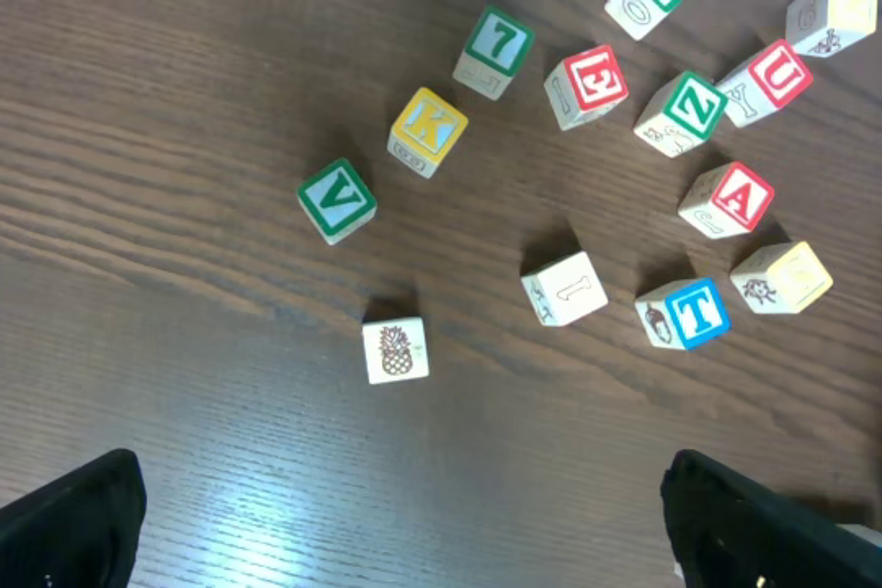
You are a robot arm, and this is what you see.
1. Tell me the along-axis distance from the gripper's tips to the yellow block @ column 799, row 276. [meters]
0.193
2. Which ways, and how much each, should the gripper shift so its fingertips land on the yellow-faced cube @ column 430, row 128, in meters? Count left and down and forward as positive.
(-0.016, -0.029, +0.209)
3. On which side, left or right, of the fingers is the white picture cube @ column 564, row 286?
right
4. The red-faced cube @ column 585, row 87: how far above or below the gripper axis, as the wrist camera sees it, in meters? Count down as positive.
-0.048
5. In gripper-forward terms, how far away is the white picture cube @ column 564, row 286 from the tips, in meters?
0.178
6. How far left or right should I steer the arm to line up with the red-faced cube @ column 585, row 87, in meters? Use signs: + is left.
-0.099
7. From the wrist camera, does the yellow block @ column 799, row 276 show up left or right of the gripper?
right
8. Given the gripper's current pointing direction, how far ahead of the fingertips is the red-faced cube @ column 585, row 87, in meters?
0.229
